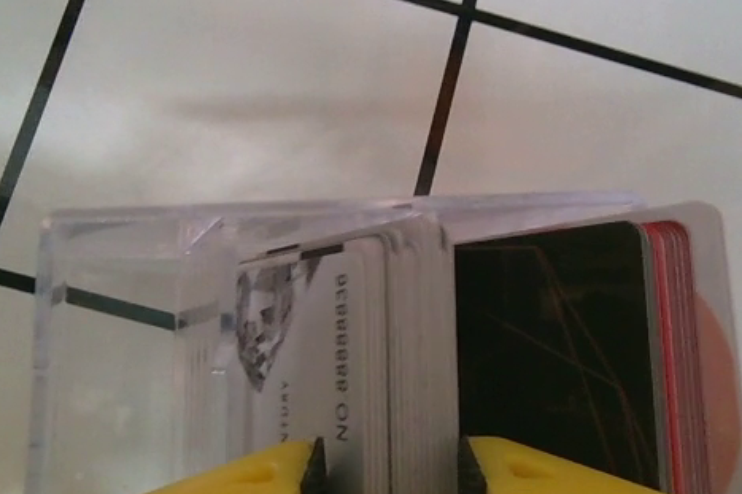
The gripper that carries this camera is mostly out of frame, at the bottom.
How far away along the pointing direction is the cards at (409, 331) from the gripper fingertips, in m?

0.009 meters

